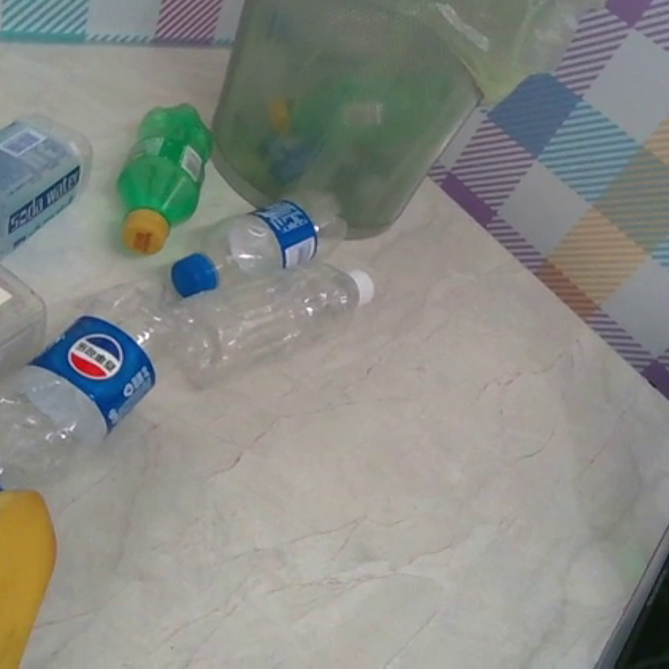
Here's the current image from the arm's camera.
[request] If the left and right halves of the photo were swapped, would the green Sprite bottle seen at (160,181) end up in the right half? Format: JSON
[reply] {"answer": "yes"}
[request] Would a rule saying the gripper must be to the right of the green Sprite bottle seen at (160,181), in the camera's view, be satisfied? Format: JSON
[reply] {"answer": "yes"}
